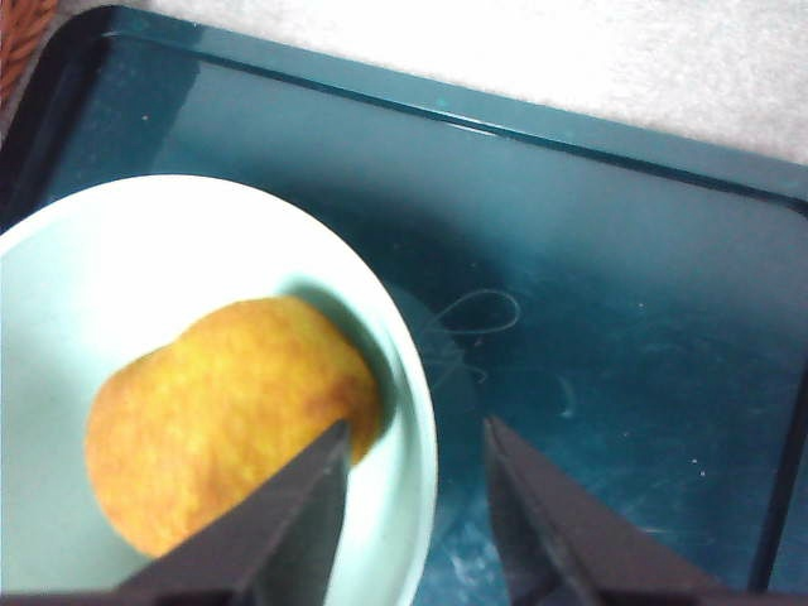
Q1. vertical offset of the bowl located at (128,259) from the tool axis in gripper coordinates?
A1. Up by 0.032 metres.

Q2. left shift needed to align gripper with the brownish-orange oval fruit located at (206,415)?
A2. Yep.

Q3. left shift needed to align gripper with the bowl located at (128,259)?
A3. Yep.

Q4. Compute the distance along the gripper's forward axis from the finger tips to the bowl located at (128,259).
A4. 0.028 metres.

